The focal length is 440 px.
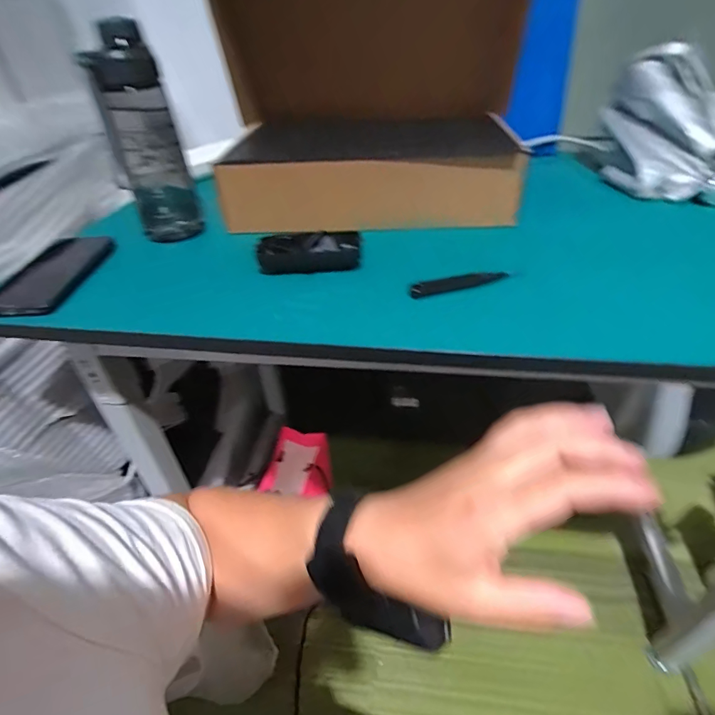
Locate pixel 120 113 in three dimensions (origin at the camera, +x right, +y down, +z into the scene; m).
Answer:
(-0.283, -0.292, 0.526)

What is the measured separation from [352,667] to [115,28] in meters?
1.043

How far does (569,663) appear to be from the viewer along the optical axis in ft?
2.695

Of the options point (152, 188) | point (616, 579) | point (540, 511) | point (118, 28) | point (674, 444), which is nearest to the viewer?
point (540, 511)

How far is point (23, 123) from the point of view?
2.099 feet

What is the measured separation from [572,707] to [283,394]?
87.1cm

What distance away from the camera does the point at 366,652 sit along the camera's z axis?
0.844m

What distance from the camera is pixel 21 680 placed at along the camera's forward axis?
14.6 centimetres

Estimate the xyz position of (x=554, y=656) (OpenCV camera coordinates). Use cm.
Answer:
(37.1, 56.6, 83.1)

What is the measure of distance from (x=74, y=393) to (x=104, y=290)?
6.46 inches

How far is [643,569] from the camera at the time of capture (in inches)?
36.73

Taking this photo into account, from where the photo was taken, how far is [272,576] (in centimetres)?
27.5

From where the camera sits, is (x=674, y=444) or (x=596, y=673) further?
(x=674, y=444)

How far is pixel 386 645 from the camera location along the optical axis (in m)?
0.851

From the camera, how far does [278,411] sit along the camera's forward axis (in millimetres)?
1203

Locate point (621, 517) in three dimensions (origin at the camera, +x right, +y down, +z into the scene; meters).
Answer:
(0.627, 0.379, 1.045)

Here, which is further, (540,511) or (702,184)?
(702,184)

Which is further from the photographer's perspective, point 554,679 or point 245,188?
point 554,679

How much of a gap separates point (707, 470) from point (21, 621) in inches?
57.13

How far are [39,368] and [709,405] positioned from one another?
1408mm

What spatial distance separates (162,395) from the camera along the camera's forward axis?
882mm

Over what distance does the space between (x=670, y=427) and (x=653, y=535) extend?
352 mm

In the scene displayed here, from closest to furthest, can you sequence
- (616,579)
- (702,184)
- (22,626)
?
1. (22,626)
2. (702,184)
3. (616,579)
